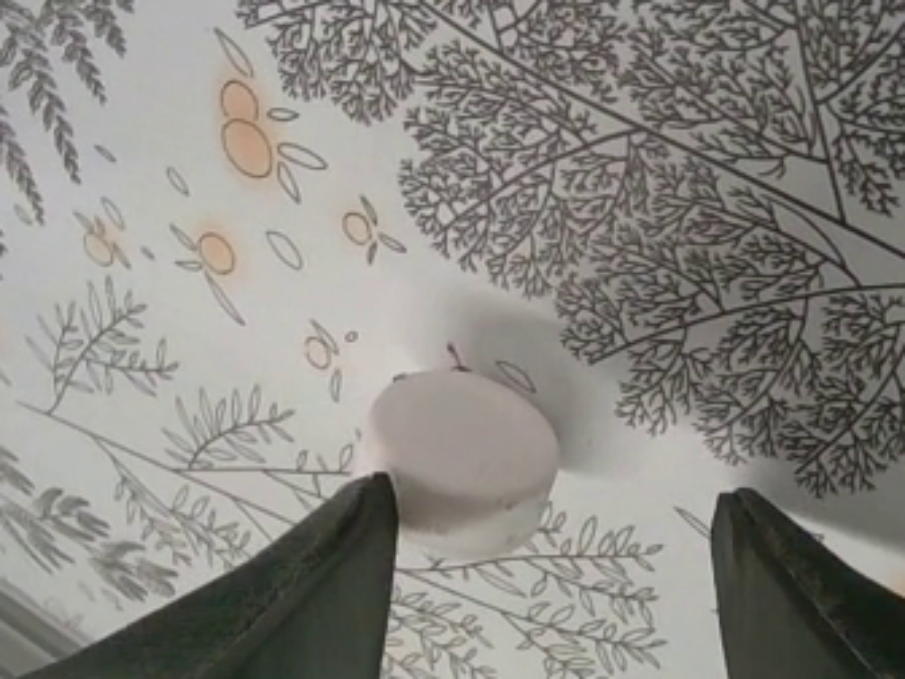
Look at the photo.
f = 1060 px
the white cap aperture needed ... 30 mm
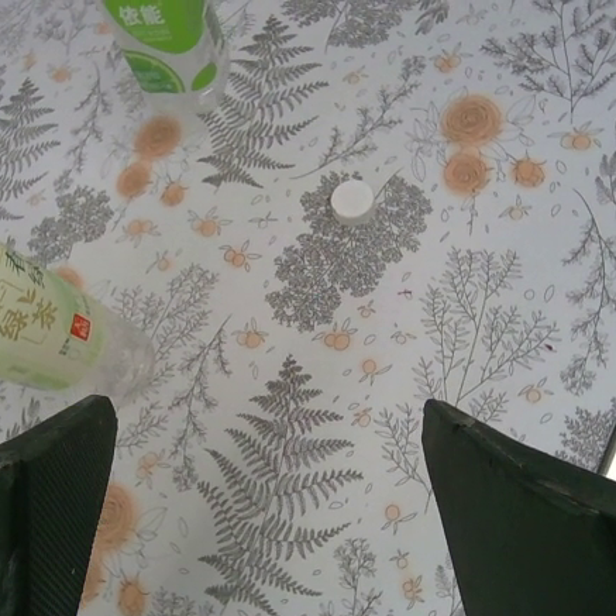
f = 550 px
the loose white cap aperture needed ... 29 mm
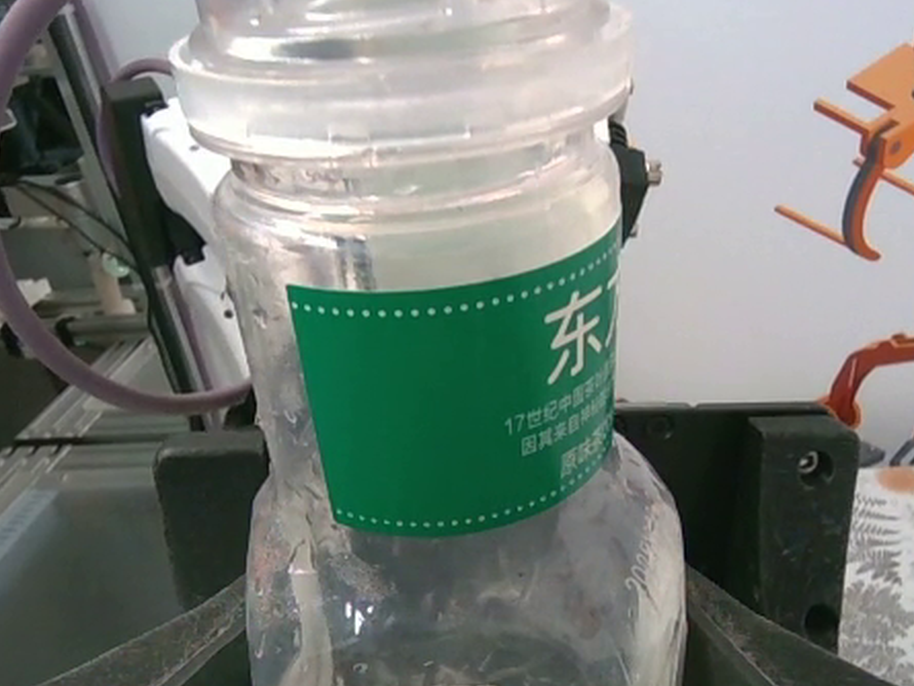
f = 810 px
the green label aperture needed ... 35 mm
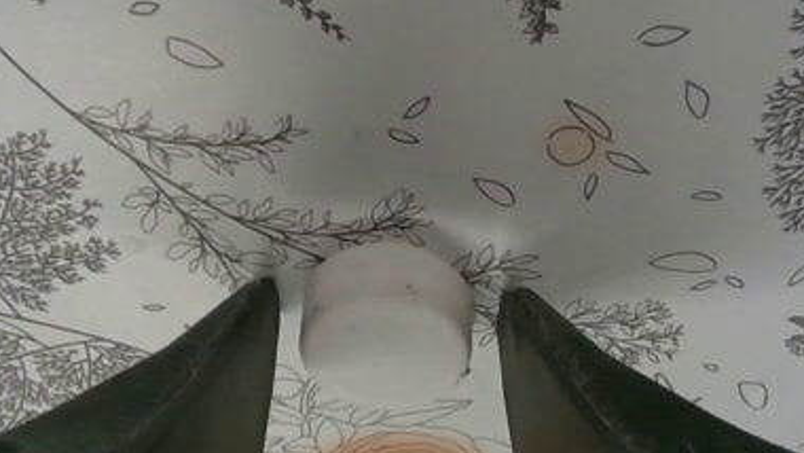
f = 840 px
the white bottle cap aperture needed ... 29 mm
